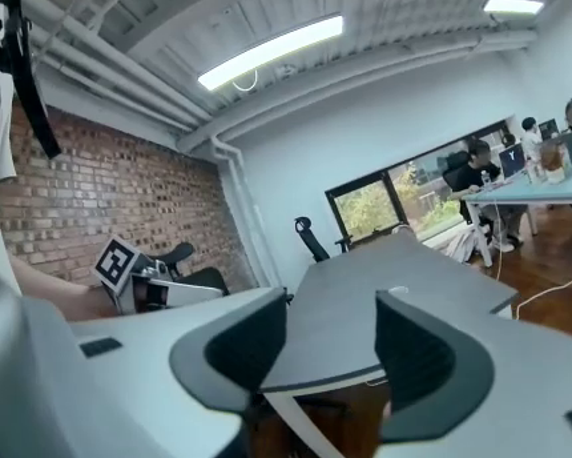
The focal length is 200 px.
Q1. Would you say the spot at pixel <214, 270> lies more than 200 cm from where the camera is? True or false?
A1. False

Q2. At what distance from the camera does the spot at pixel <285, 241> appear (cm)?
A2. 251.3 cm, roughly.

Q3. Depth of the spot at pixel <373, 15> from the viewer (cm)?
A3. It's about 120.0 cm away.

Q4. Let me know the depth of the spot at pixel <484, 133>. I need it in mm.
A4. The spot at pixel <484, 133> sits about 1766 mm away.

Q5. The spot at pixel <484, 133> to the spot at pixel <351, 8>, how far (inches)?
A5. Looks like 99.7 in.

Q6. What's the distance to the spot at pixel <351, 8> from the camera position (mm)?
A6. Somewhere near 1121 mm.

